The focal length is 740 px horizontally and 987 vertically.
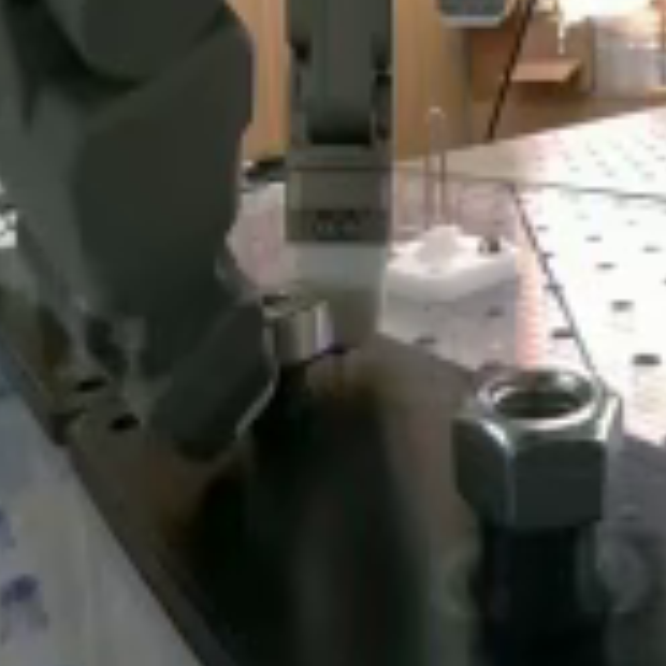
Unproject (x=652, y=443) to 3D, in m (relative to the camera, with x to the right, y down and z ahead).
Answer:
(0.052, 0.014, 0.115)

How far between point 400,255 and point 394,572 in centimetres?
14.5

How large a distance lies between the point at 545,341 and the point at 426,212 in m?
0.17

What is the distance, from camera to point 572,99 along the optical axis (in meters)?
2.94

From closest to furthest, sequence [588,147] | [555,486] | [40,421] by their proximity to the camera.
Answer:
[555,486]
[40,421]
[588,147]

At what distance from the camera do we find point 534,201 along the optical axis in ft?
1.09

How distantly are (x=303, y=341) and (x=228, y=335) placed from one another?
0.119 feet

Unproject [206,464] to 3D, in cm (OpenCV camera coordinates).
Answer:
(-2.1, 1.7, 13.1)

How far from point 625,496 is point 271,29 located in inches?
109.13

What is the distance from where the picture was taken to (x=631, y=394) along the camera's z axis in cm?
14.4

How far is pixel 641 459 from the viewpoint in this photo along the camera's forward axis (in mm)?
112

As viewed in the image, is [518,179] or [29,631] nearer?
[29,631]

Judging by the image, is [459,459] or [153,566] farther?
[153,566]

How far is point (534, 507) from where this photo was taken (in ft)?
0.27

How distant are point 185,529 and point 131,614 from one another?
0.01 m

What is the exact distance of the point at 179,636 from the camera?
105 millimetres

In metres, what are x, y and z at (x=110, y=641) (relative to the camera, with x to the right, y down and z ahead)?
(-0.030, 0.031, 0.107)

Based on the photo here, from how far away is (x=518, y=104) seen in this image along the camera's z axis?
3.17 meters

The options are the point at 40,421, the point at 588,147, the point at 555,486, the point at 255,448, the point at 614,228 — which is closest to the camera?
the point at 555,486

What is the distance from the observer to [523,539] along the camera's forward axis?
8.4 cm

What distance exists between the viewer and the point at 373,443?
129 millimetres

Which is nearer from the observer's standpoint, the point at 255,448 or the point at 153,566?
the point at 153,566

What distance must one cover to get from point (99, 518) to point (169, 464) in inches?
0.58
